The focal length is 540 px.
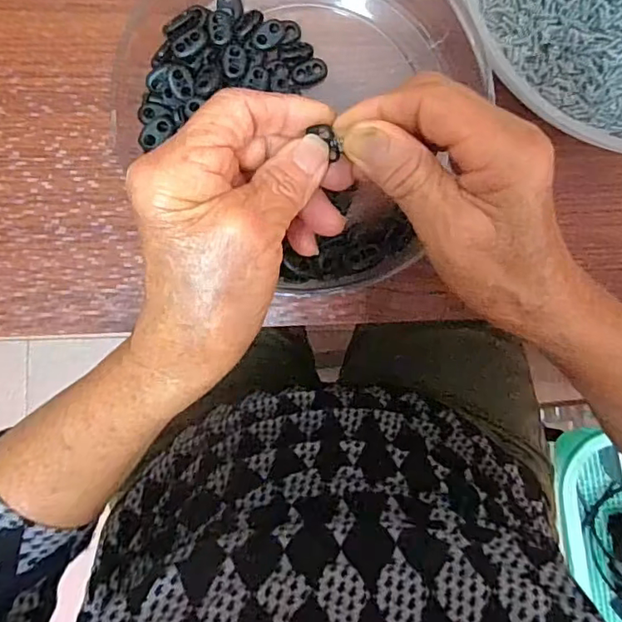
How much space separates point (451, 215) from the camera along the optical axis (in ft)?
0.624

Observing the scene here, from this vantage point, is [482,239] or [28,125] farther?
[28,125]

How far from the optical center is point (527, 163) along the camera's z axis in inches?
6.93

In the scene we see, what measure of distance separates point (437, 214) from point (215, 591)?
0.190 meters

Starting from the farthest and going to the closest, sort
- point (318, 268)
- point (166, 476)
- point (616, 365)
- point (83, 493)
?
point (166, 476) → point (318, 268) → point (83, 493) → point (616, 365)

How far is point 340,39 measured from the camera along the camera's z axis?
0.314 m

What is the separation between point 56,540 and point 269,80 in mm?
248

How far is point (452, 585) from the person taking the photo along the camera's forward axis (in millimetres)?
256

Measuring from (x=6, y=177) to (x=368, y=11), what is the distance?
0.246m

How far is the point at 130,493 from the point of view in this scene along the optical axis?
0.415 m

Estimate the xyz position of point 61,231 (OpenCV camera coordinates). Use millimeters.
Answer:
(-150, -52, 332)

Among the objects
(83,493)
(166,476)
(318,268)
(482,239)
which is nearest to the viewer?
(482,239)

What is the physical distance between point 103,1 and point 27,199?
13.0cm

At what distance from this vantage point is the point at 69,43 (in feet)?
1.014

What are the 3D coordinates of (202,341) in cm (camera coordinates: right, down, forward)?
(-3.8, 0.8, 20.2)

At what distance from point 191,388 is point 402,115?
5.16 inches

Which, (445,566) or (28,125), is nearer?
(445,566)

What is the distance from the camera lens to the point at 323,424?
377 millimetres

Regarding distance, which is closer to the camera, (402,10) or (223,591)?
(223,591)

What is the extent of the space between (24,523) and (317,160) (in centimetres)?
19.7

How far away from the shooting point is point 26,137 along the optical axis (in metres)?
0.322

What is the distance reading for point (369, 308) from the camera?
13.19 inches

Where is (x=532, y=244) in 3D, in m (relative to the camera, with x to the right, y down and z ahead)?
(0.081, -0.025, 0.190)
